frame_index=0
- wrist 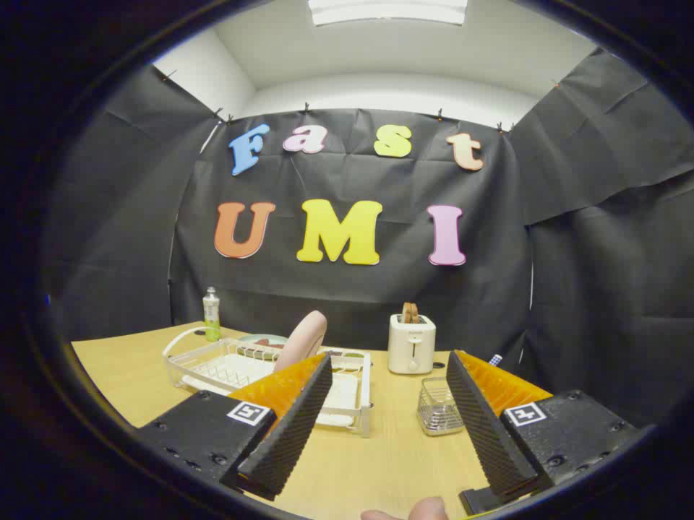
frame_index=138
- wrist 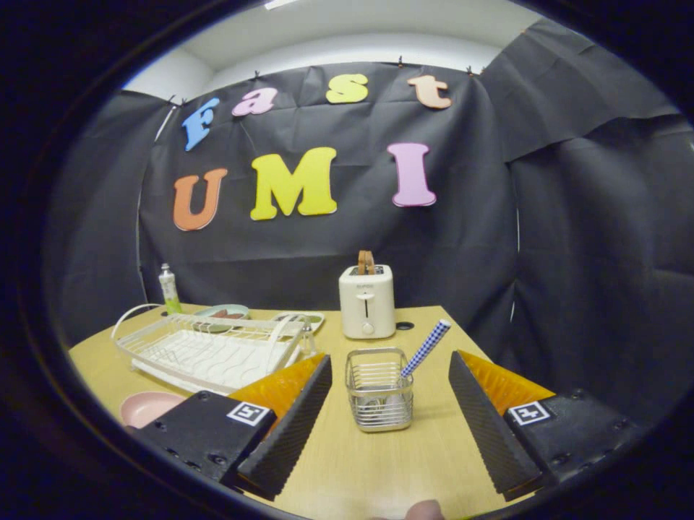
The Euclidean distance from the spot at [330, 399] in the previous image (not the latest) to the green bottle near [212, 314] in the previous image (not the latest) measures 53.4cm.
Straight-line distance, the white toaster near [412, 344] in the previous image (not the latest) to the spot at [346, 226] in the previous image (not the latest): 62.4cm.
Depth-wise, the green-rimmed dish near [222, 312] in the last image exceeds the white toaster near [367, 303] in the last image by 19.8cm.
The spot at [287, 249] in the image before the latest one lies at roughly 98.3cm from the camera.
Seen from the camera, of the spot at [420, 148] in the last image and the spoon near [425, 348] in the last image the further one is the spot at [420, 148] in the last image.
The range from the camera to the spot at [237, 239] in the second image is 86.7cm.
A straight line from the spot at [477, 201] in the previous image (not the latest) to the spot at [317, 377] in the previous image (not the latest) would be 107.2cm long.
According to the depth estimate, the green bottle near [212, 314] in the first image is 68.6cm from the camera.
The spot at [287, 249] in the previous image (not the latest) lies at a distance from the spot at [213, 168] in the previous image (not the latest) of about 73.3cm.
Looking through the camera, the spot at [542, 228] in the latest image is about 58.3cm away.
